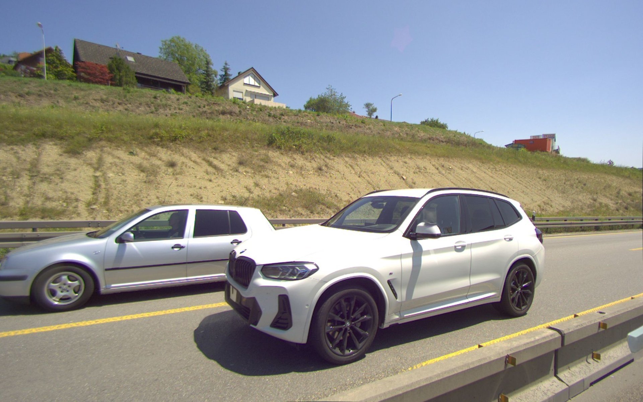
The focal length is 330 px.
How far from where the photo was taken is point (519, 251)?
4.47 metres

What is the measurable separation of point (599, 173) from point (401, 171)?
4260 centimetres

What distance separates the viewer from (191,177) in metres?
14.6

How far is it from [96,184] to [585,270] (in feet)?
51.1

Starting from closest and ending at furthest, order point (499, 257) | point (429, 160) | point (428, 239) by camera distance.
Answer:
point (428, 239) < point (499, 257) < point (429, 160)

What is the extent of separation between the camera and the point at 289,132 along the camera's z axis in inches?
854

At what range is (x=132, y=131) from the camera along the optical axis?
53.0 feet

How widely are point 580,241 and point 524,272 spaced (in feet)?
38.6

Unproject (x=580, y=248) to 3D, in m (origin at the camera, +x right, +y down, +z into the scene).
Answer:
(8.82, 1.49, 11.33)

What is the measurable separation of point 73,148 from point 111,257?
1203 cm

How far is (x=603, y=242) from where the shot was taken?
43.9ft

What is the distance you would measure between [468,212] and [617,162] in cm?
7283

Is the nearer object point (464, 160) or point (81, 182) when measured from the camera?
point (81, 182)

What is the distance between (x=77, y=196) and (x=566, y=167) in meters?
52.1

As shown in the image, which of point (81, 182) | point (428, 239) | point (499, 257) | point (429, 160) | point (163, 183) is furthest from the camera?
point (429, 160)

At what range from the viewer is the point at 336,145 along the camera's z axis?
23.4 meters

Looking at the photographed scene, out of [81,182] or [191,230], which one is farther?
[81,182]

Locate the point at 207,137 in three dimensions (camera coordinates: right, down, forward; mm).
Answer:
(-6408, -3471, 18171)

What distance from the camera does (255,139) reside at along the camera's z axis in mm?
19770

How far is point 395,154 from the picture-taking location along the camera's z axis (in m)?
26.1

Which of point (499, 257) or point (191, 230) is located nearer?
point (499, 257)

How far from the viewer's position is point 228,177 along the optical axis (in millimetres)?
15622

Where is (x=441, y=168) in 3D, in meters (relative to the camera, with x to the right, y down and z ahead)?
(9.55, -2.78, 26.88)
